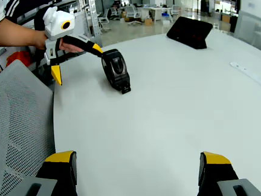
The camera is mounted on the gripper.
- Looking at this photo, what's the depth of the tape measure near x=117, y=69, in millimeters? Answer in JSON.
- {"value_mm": 281}
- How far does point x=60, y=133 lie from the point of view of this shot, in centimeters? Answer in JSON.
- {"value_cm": 23.1}
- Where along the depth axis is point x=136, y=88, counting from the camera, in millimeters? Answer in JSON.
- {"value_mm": 309}
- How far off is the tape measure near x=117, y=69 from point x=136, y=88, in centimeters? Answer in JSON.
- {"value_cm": 6.5}
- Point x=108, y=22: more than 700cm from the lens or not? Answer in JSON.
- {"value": false}
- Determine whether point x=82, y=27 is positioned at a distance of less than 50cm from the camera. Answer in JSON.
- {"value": false}
